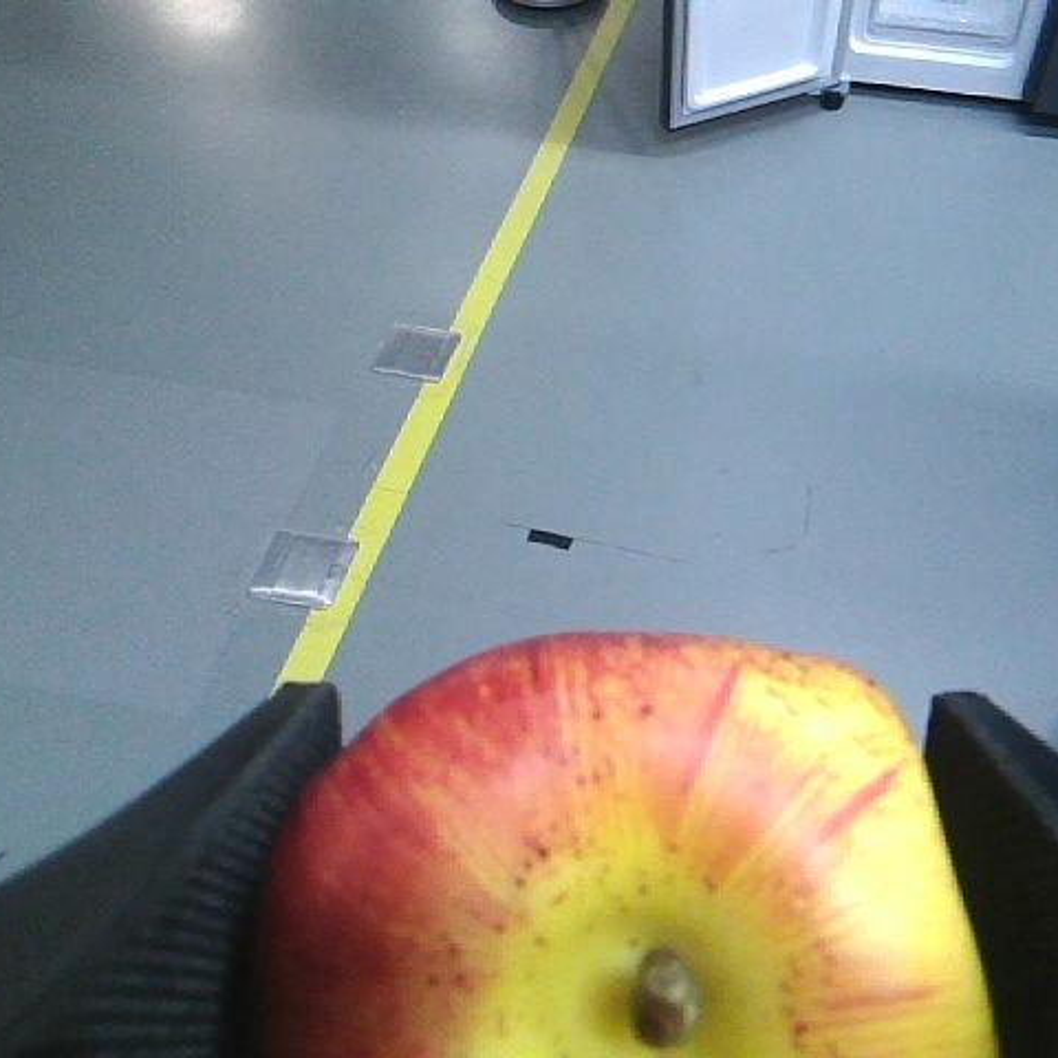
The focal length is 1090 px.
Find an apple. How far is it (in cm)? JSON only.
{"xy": [605, 843], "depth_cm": 9.5}
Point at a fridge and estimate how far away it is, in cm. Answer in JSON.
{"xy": [737, 54], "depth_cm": 205.7}
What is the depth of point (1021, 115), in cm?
223.1
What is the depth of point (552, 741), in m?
0.099
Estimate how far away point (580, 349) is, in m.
1.787
